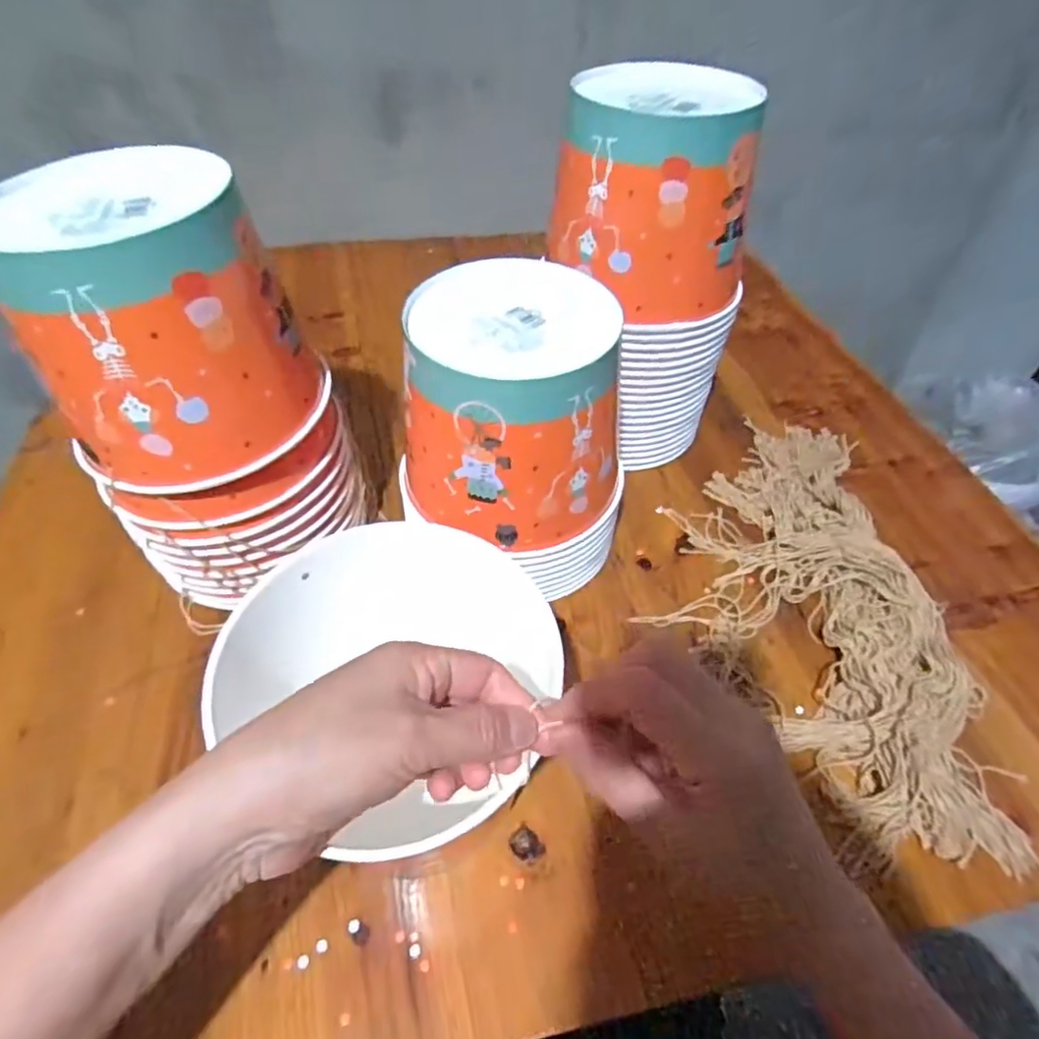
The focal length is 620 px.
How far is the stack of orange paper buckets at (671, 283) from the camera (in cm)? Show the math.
Endpoints: (681, 62), (627, 471)
Physical size ≈ 33.7 cm
Apparent size = √((681 - 627)² + (471 - 62)²) = 413 px
Depth = focal length × physical size / apparent size = 620 × 33.7 / 413 = 50.6 cm
